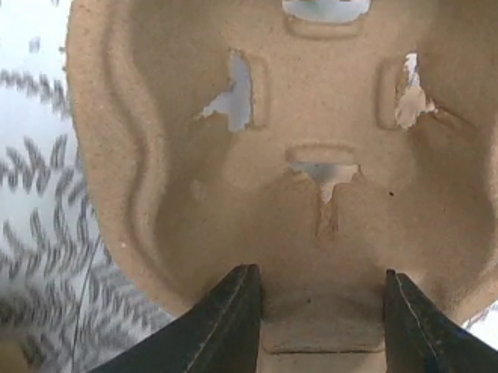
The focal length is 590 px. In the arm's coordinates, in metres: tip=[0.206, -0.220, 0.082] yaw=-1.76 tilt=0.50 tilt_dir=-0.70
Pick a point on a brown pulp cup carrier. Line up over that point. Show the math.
Brown pulp cup carrier: at (361, 172)
Where the gripper would land: (322, 283)
Gap right in the image ≈ 0.022 m
Gap up in the image ≈ 0.014 m
Image right, in the arm's axes = (cos(yaw), sin(yaw)) = (cos(-1.76), sin(-1.76)) = (-0.188, -0.982)
Image up, in the arm's axes = (-sin(yaw), cos(yaw)) = (0.982, -0.188)
Move = gap right × image right + gap up × image up = 0.022 × (-0.188, -0.982) + 0.014 × (0.982, -0.188) = (0.010, -0.024) m
New position = tip + move = (0.206, -0.220) + (0.010, -0.024) = (0.216, -0.244) m
Distance to move = √(0.010² + (-0.024)²) = 0.026 m
Lined up before the move (within 0.02 m)? 0.026 ≥ 0.02, so no
